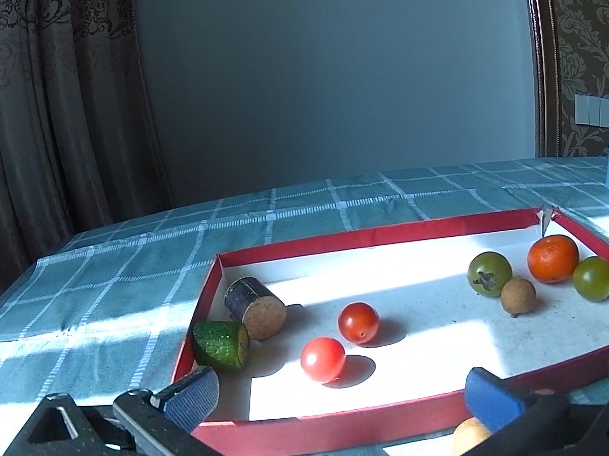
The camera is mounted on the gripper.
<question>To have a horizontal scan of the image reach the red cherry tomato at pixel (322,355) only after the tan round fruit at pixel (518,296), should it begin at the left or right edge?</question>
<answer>Right</answer>
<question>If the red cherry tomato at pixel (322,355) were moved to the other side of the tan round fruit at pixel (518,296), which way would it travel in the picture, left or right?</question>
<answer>Right</answer>
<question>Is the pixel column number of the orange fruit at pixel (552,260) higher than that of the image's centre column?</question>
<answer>Yes</answer>
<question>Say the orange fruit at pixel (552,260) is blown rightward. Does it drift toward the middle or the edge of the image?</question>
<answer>The edge</answer>
